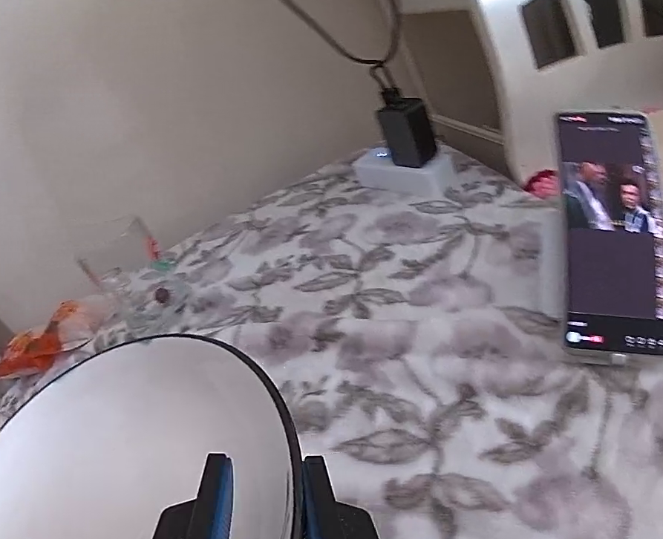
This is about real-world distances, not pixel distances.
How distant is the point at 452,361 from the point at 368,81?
48.1cm

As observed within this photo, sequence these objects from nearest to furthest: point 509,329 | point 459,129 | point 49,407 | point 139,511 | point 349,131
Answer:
1. point 139,511
2. point 49,407
3. point 509,329
4. point 459,129
5. point 349,131

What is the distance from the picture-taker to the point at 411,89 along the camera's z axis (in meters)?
0.65

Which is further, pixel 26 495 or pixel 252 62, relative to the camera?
pixel 252 62

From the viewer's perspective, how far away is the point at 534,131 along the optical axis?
405 millimetres

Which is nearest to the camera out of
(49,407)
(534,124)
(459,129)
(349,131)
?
(49,407)

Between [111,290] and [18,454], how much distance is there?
0.28 meters

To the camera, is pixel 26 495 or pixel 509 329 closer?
pixel 26 495

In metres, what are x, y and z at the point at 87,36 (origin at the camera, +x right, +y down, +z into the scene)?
(-0.308, -0.333, 0.498)

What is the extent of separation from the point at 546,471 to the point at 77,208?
645 millimetres

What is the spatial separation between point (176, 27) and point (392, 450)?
57.2 centimetres

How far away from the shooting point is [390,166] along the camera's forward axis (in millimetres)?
491

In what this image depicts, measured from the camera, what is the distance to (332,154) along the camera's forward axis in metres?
0.67

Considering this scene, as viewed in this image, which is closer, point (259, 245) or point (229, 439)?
point (229, 439)

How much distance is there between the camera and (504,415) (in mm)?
245

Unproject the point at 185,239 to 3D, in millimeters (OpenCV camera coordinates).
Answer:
(-213, -48, 654)

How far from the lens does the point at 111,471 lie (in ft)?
0.51

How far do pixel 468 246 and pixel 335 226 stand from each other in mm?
158

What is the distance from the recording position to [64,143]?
0.55m

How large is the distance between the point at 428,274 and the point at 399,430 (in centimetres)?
14.7

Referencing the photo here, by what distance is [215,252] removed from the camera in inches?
21.65

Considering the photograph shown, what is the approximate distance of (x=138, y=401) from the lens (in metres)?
0.17

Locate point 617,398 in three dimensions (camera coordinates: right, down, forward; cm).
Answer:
(17.0, 6.5, 22.1)
